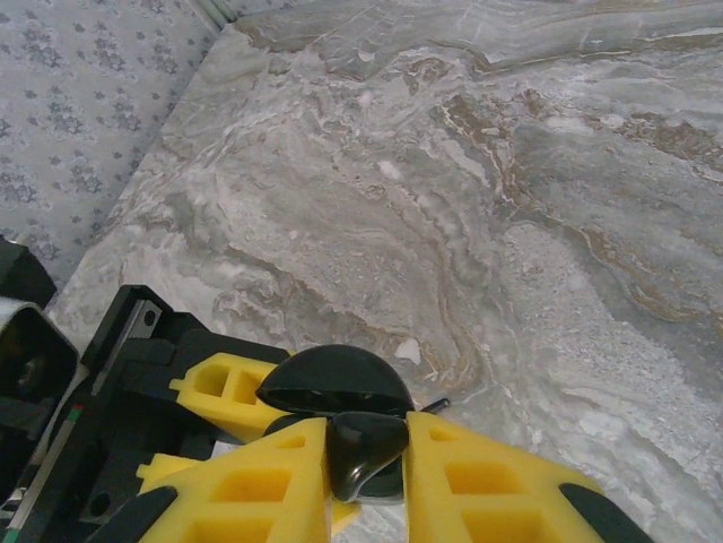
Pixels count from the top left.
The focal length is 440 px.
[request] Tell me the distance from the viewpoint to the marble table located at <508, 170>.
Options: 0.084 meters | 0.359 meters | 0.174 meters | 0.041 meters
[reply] 0.359 meters
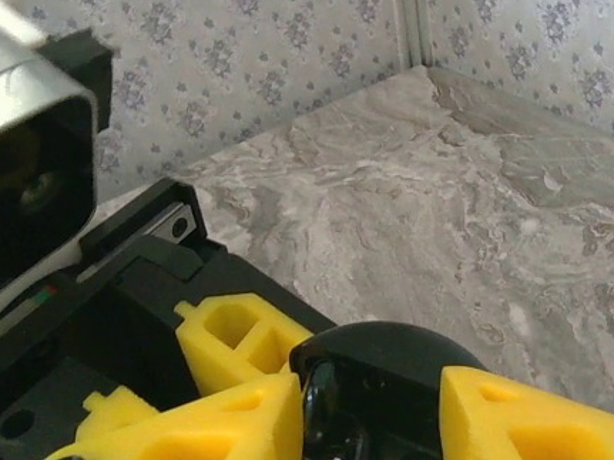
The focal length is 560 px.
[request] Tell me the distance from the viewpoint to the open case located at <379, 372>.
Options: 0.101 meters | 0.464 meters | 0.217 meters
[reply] 0.101 meters
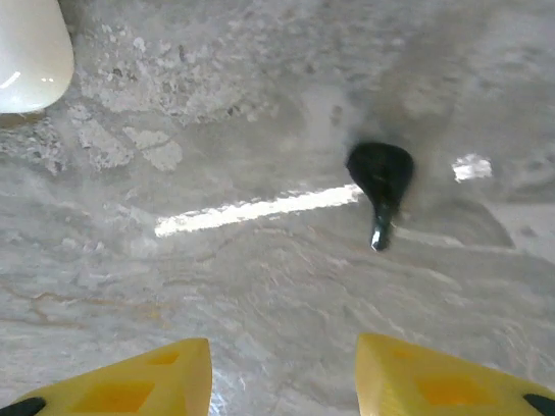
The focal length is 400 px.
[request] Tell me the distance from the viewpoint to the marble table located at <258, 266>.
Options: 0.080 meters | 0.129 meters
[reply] 0.129 meters
